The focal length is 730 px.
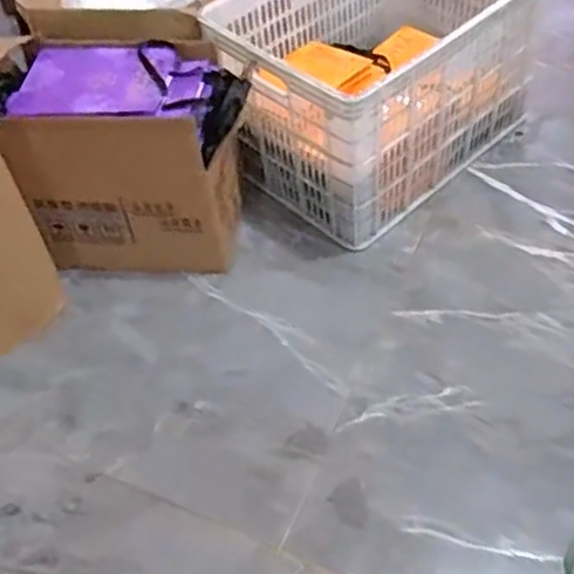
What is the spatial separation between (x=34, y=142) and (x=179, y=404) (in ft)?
1.83

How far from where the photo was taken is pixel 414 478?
4.246ft

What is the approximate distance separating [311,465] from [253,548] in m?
0.16

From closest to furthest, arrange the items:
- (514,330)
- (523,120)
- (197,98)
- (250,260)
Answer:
(197,98)
(514,330)
(250,260)
(523,120)

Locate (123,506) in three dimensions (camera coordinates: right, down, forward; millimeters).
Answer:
(-280, 377, 1307)

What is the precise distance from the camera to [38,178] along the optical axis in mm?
1443

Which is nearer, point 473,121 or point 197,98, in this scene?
point 197,98

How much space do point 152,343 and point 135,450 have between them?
0.711 feet

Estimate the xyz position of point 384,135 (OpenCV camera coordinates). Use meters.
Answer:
(0.192, -0.297, 1.418)

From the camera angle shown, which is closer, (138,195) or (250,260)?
(138,195)

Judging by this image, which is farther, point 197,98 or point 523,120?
point 523,120

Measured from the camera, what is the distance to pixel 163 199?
4.701ft

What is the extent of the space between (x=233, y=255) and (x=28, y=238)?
0.43m

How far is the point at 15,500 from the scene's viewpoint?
1342 millimetres

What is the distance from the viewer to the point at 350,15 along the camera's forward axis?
1872 mm

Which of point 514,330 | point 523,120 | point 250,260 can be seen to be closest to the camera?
point 514,330

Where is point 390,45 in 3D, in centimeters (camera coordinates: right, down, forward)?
(27.0, -63.2, 187.7)

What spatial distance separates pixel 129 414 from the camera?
1405 millimetres

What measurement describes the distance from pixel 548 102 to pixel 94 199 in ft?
4.00

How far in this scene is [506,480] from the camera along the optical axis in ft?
4.17

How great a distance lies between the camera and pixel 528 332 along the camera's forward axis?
142.8cm

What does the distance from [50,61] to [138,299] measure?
1.634 ft

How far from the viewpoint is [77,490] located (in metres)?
1.34
